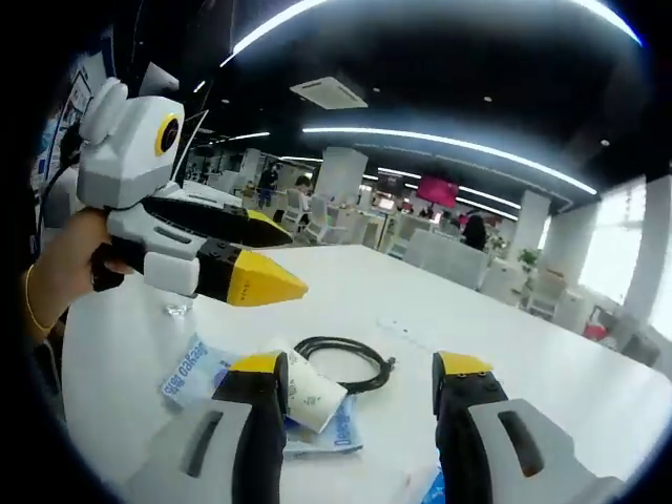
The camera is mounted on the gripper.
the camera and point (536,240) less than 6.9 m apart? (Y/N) Y.
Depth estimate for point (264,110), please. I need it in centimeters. 391.3 cm.
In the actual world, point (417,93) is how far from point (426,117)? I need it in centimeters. 61.9 cm.
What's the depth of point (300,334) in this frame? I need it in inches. 13.5 in.
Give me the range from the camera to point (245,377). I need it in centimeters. 7.5 cm.
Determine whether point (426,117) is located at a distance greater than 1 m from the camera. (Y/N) Y.
